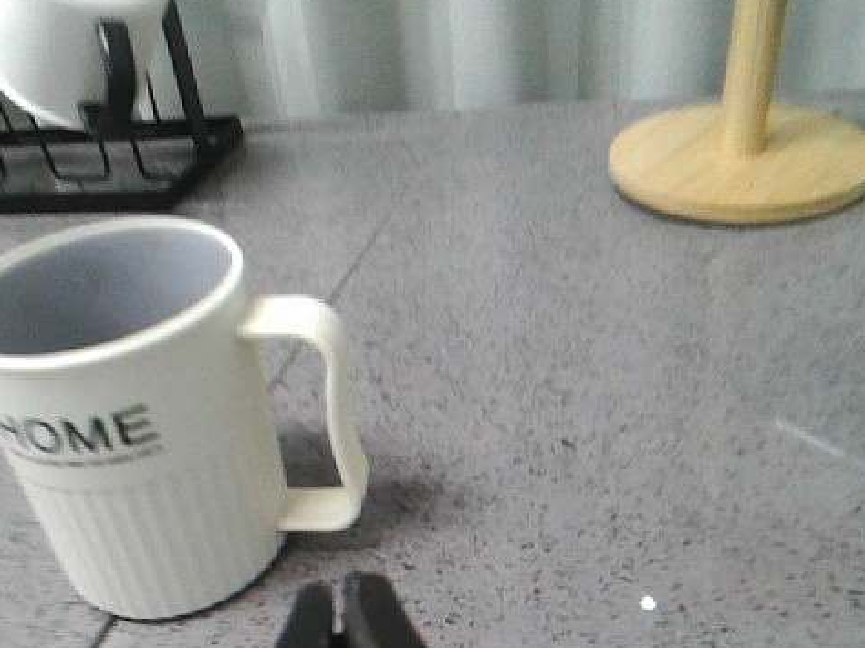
**Quick check: the cup at <101, 371> wider than 0.051 meters? True or false?**
True

**what depth is the cup at <101, 371> at
Report lengths in m. Round it. Digits only.**
0.21

